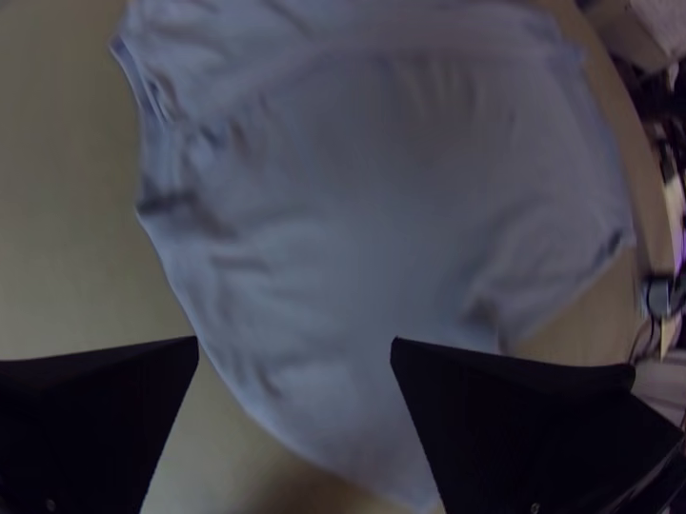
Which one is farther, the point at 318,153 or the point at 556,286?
the point at 556,286

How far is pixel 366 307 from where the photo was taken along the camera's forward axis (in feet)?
0.786

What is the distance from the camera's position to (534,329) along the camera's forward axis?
289 mm

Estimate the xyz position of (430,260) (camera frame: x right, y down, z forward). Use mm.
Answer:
(70, 3, 258)

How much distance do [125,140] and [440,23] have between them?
0.347 meters

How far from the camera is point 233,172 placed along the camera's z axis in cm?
21.9

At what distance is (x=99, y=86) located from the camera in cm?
19.1

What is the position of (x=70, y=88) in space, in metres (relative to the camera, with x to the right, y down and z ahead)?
(-0.227, -0.150, 0.182)

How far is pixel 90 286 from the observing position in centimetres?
18.2

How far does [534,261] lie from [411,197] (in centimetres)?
15.3

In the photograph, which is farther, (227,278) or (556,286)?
(556,286)

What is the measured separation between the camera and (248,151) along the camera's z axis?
223mm

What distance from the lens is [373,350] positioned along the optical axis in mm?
239

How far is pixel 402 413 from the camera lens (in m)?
0.243

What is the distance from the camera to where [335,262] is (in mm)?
236

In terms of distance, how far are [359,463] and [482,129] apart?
1.053ft

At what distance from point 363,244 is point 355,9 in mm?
231

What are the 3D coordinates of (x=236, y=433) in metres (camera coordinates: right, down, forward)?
(-0.074, 0.130, 0.207)

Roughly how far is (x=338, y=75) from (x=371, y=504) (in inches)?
14.58

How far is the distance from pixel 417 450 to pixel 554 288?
0.216 m

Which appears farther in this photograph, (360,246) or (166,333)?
(360,246)
